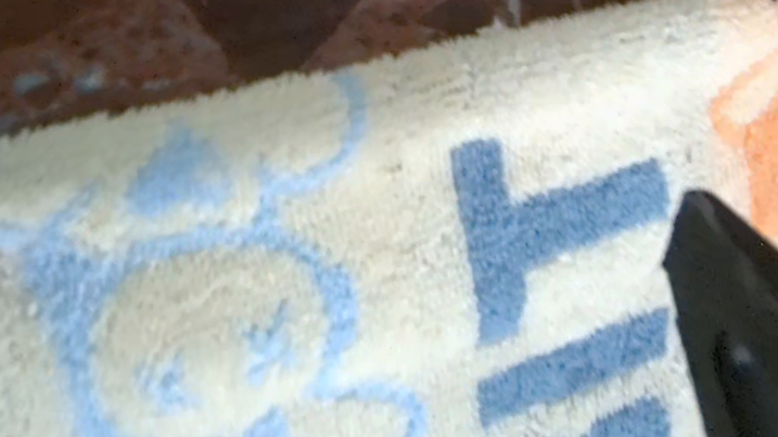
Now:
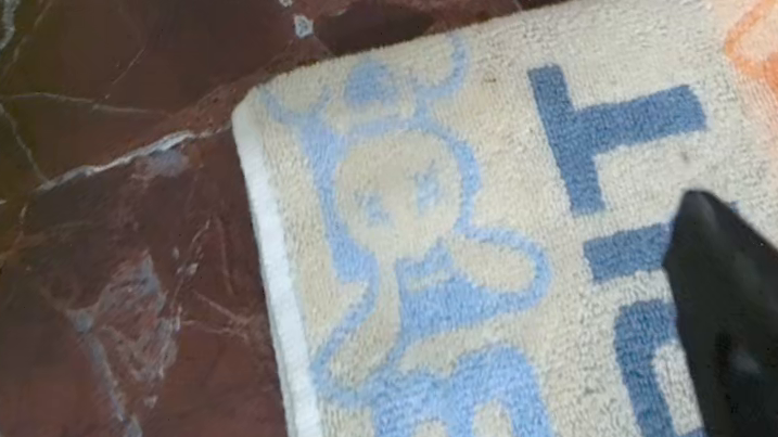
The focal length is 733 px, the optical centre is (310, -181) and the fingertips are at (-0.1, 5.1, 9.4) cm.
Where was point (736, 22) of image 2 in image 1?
[736, 75]
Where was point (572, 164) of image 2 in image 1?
[497, 288]
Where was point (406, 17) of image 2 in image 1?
out of view
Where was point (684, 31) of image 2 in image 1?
[672, 89]
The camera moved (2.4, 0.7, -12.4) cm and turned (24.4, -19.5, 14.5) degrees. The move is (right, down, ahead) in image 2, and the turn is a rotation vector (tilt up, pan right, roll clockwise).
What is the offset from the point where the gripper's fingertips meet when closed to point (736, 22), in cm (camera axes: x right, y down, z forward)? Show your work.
Match in image 1: (736, 75)
Lens distortion: small
With the camera's turn undone = (736, 75) rotated by (-24.4, 19.5, -14.5) degrees = (1602, 474)
Shift in x = 1602 - 736 = 866 px
Pixels from centre = 1602 - 310 = 1292 px
Depth = (focal length * move right - pixels from centre * move ahead) / shift = (733 * 2.4 - 1292 * (-12.4)) / 866 = (1759.2 - (-16020.8)) / 866 = 17780 / 866 = 20.5 cm
Right of the camera ≈ 11.9 cm
Down from the camera ≈ 5.3 cm
Offset = (right, down, depth) - fingertips = (11.9, 5.3, 20.5) - (-0.1, 5.1, 9.4) = (12.0, 0.2, 11.1) cm
Would the fingertips close on that exact spot? no
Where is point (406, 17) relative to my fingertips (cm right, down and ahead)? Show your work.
Match in image 1: out of view, so can't triangulate
Estimated depth ≈ 21.3 cm
Right of the camera ≈ 2.8 cm
Down from the camera ≈ 5.4 cm
Offset = (right, down, depth) - fingertips = (2.8, 5.4, 21.3) - (-0.1, 5.1, 9.4) = (2.9, 0.3, 11.9) cm
Would the fingertips close on that exact spot? no
